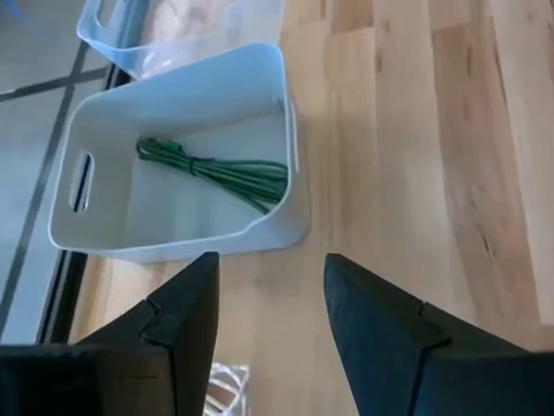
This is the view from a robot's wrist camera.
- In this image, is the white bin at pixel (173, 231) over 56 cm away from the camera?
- No
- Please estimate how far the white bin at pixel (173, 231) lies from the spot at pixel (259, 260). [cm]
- ~9 cm
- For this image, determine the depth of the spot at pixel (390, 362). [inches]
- ~3 in
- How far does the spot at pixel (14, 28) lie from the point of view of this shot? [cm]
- ~249 cm
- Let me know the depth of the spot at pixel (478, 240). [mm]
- ~256 mm
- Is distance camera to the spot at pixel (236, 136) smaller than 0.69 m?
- Yes
